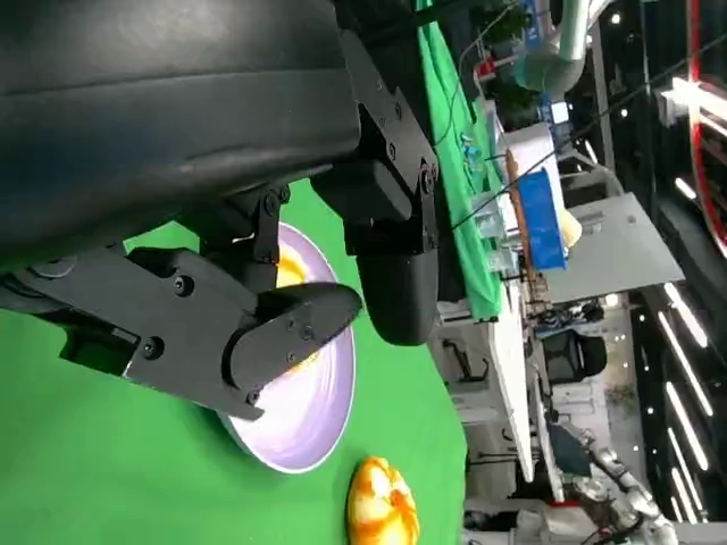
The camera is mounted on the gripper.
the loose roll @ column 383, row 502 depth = 17 in
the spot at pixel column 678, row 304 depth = 160 in
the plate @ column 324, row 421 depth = 15 in
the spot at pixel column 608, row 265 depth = 56 in
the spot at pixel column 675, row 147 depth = 186 in
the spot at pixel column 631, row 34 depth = 170 in
